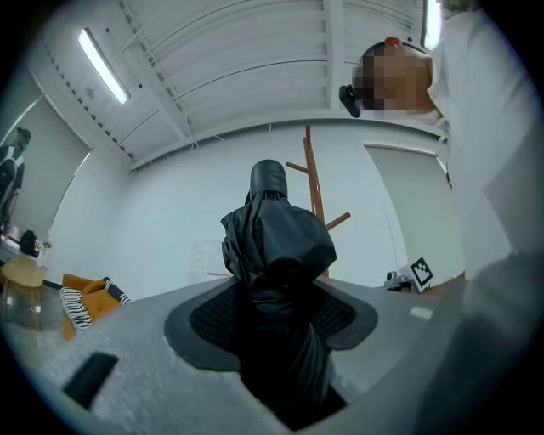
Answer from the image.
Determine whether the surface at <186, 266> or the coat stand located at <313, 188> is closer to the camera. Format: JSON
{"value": "coat stand located at <313, 188>"}
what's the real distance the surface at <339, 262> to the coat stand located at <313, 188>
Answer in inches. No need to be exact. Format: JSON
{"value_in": 21}
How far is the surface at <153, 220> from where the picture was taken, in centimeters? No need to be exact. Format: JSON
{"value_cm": 113}
